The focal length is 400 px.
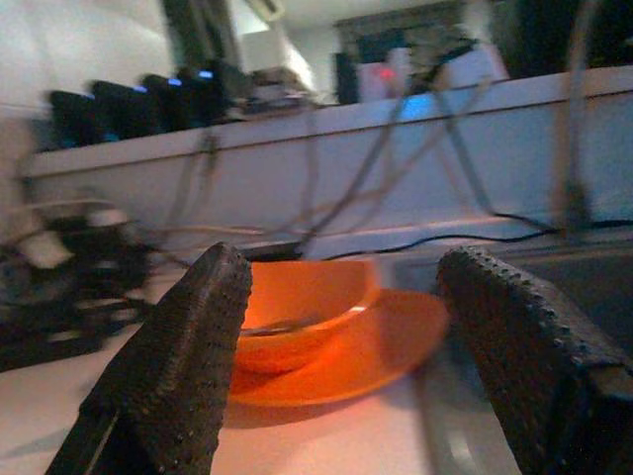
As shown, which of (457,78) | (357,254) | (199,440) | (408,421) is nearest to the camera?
(199,440)

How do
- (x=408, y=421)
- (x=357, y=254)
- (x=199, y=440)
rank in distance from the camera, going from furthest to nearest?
1. (x=357, y=254)
2. (x=408, y=421)
3. (x=199, y=440)

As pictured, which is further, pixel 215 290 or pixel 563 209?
pixel 563 209

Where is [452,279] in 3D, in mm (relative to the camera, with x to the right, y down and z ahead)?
(33, 10, 101)

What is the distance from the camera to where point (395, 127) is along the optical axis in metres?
0.59

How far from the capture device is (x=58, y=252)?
0.59 meters

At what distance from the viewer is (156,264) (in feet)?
2.26

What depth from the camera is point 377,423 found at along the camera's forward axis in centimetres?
27.6

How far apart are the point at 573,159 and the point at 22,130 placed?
35.47 inches

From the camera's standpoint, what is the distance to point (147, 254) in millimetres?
670

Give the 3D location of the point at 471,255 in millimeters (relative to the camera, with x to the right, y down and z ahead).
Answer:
(36, 4, 95)

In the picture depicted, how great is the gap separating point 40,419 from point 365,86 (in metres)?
0.59

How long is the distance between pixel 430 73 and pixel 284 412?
508mm

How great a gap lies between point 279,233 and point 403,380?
0.39 meters

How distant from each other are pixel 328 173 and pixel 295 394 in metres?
0.39

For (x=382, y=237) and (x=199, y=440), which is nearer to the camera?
(x=199, y=440)

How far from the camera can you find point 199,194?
2.175 ft

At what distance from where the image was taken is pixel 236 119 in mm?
591

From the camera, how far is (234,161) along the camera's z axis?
25.13 inches

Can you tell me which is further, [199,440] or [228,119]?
[228,119]

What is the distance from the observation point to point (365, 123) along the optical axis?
591 millimetres

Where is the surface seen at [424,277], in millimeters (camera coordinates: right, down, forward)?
(139, 49, 528)

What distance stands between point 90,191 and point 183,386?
0.75m
